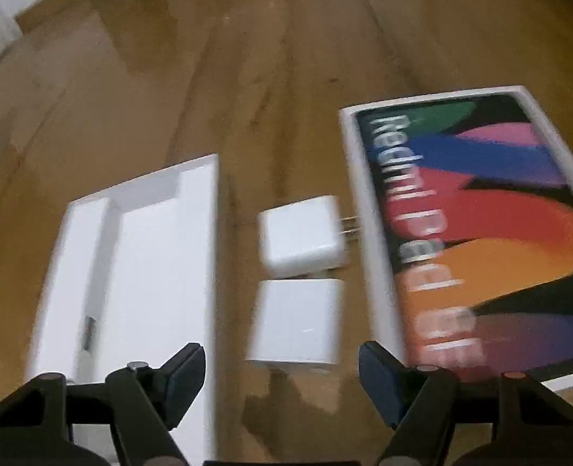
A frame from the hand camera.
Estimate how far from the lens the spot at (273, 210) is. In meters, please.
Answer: About 0.309 m.
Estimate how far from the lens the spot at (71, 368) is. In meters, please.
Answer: About 0.264 m.
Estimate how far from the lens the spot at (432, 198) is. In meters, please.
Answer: About 0.265 m.
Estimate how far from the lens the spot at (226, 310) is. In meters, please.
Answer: About 0.291 m.
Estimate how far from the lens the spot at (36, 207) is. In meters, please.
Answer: About 0.472 m.
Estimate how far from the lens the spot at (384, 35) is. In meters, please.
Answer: About 0.507 m.
